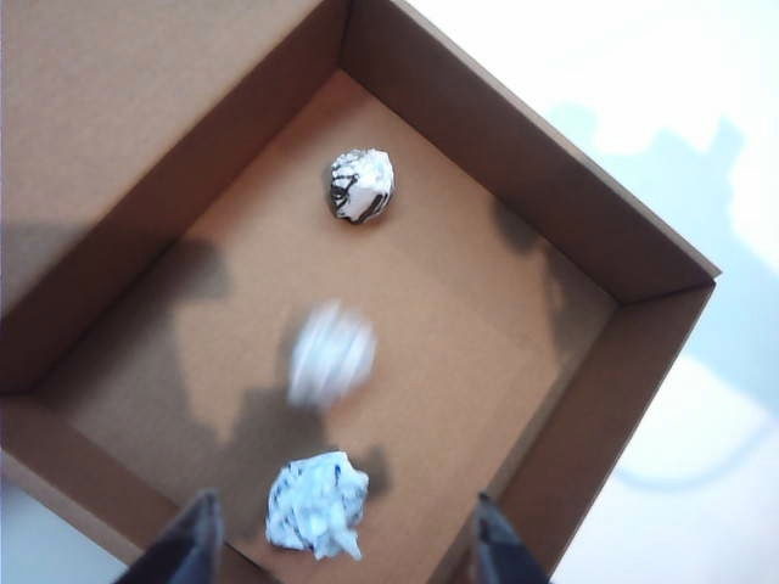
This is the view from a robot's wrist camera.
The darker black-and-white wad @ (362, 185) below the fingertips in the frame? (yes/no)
no
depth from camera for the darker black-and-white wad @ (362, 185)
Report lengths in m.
about 0.232 meters
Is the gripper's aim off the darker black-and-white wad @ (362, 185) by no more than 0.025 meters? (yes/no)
yes
